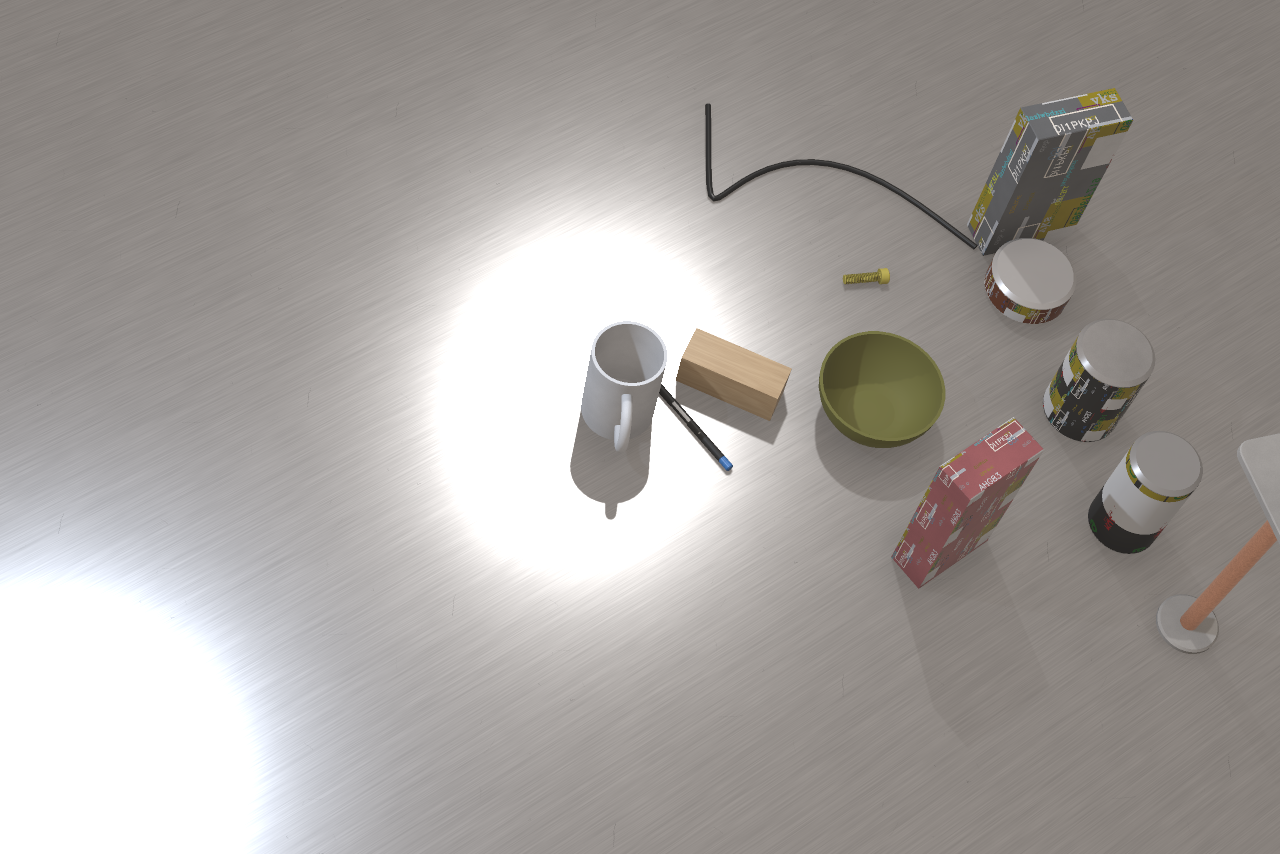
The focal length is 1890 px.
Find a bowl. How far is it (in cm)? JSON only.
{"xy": [881, 389], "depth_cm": 180.0}
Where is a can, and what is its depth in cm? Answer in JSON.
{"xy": [1145, 492], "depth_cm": 165.2}
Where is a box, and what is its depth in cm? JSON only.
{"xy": [1049, 169], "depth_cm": 179.3}
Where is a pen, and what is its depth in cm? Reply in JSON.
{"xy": [695, 428], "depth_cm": 175.0}
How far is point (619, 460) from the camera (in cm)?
173.2
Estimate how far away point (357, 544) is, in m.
1.658
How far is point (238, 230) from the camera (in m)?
1.807
